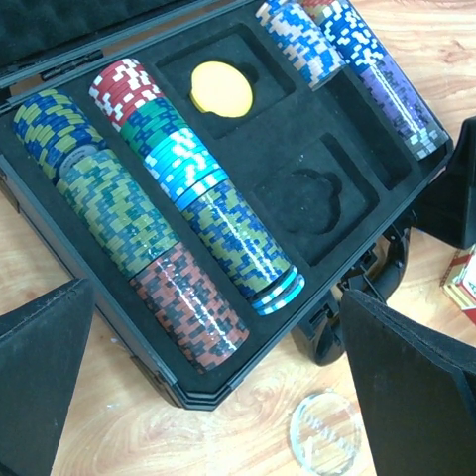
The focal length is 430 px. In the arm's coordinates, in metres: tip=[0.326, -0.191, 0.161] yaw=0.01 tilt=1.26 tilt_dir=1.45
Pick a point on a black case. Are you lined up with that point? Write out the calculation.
Black case: at (328, 176)
Going straight down, the gripper lands at: (150, 334)
Error right in the picture ≈ 0.135 m
Error up in the picture ≈ 0.134 m
Picture right, in the arm's axes = (cos(yaw), sin(yaw)) = (cos(0.01), sin(0.01)) = (1.000, 0.010)
Picture up, in the arm's axes = (-sin(yaw), cos(yaw)) = (-0.010, 1.000)
Move = error right × picture right + error up × picture up = 0.135 × (1.000, 0.010) + 0.134 × (-0.010, 1.000) = (0.134, 0.135) m
Goal = tip + move = (0.326, -0.191) + (0.134, 0.135) = (0.460, -0.056) m
Distance to move = √(0.134² + 0.135²) = 0.190 m
Lined up (within 0.02 m)? 0.190 ≥ 0.02, so no
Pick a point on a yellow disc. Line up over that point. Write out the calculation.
Yellow disc: at (220, 94)
Going straight down, the gripper lands at: (150, 334)
Error right in the picture ≈ 0.041 m
Error up in the picture ≈ 0.178 m
Picture right, in the arm's axes = (cos(yaw), sin(yaw)) = (cos(0.01), sin(0.01)) = (1.000, 0.010)
Picture up, in the arm's axes = (-sin(yaw), cos(yaw)) = (-0.010, 1.000)
Move = error right × picture right + error up × picture up = 0.041 × (1.000, 0.010) + 0.178 × (-0.010, 1.000) = (0.039, 0.178) m
Goal = tip + move = (0.326, -0.191) + (0.039, 0.178) = (0.365, -0.013) m
Distance to move = √(0.039² + 0.178²) = 0.182 m
Lined up already (within 0.02 m)? 0.182 ≥ 0.02, so no
